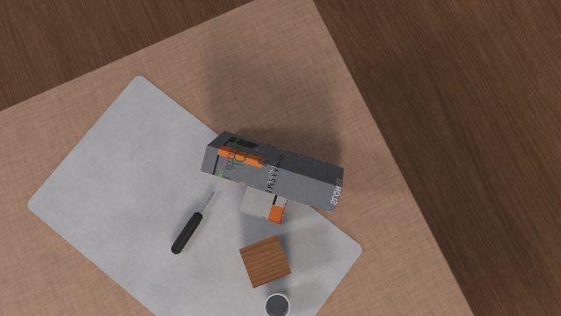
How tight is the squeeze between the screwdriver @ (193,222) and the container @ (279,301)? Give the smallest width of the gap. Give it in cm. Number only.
12.1
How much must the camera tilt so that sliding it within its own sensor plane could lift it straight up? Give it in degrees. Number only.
80
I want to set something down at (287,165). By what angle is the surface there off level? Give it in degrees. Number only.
64
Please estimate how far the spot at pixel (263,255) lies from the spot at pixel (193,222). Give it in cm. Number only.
10.4
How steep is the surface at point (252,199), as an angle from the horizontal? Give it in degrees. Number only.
0
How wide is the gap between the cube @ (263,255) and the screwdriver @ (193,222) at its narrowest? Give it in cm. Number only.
6.2
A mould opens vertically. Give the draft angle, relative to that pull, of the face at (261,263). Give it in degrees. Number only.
90
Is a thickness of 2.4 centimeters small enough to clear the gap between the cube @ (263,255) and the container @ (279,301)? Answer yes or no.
No
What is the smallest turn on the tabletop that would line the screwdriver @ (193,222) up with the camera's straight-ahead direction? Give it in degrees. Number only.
35
